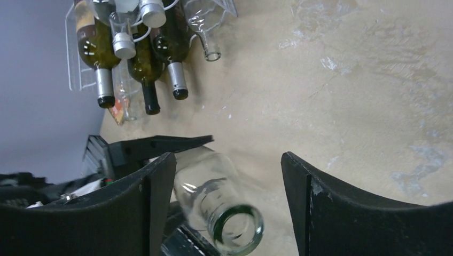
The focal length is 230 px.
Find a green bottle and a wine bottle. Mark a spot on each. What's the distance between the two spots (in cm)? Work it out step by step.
Green bottle: at (170, 41), depth ≈ 44.5 cm
Wine bottle: at (98, 57), depth ≈ 41.8 cm
Difference across the image ≈ 13.0 cm
Depth difference = 44.5 - 41.8 = 2.7 cm
Distance = √(difference across the image² + depth difference²) = √(13.0² + 2.7²) = 13.3 cm
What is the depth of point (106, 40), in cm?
42.0
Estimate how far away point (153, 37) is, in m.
0.45
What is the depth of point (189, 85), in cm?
49.1
